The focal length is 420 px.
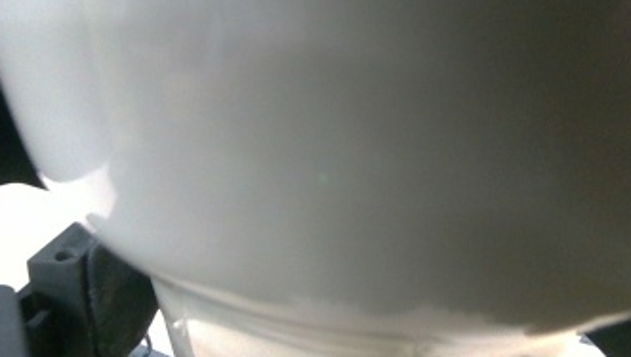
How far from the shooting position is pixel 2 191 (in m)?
0.475

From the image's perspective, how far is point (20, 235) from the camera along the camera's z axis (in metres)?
0.412

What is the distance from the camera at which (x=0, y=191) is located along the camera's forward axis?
47.5cm

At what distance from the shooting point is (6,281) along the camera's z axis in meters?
0.361

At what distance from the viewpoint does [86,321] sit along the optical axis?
72 mm

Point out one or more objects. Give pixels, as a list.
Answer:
- white bottle (370,121)

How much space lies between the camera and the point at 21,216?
0.437m
